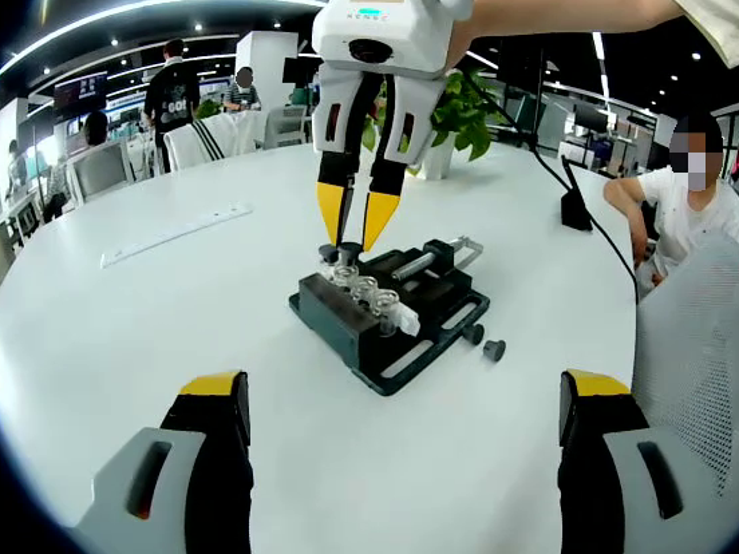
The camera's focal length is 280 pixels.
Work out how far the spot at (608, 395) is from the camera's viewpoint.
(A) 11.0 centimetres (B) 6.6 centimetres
(B) 6.6 centimetres

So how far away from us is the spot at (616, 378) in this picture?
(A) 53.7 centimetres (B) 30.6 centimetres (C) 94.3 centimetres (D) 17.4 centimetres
(D) 17.4 centimetres

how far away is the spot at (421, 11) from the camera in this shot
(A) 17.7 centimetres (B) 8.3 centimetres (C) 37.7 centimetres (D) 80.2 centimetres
(B) 8.3 centimetres

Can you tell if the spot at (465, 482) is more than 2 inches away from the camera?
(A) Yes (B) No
(A) Yes

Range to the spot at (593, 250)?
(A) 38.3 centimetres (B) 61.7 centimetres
(A) 38.3 centimetres

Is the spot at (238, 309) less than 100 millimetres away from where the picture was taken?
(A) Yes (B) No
(B) No

